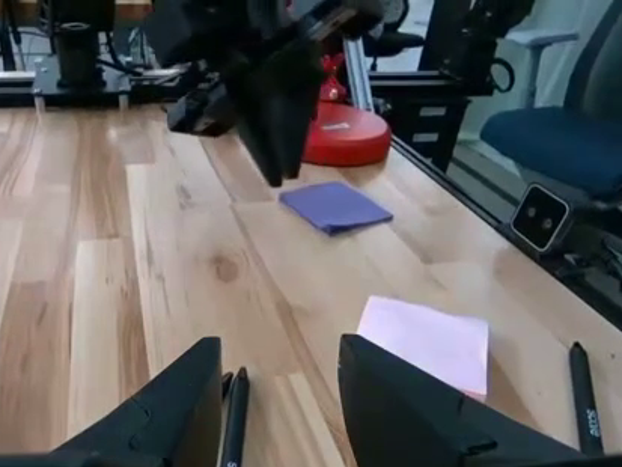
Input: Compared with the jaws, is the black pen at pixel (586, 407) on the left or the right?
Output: Right.
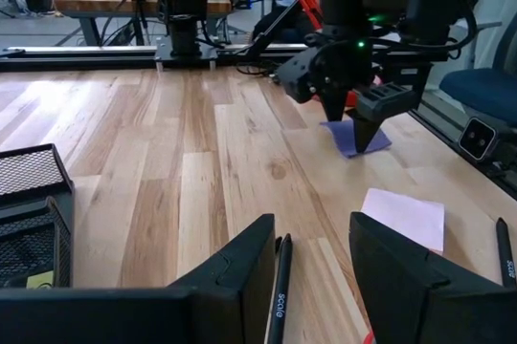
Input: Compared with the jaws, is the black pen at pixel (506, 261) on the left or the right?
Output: Right.
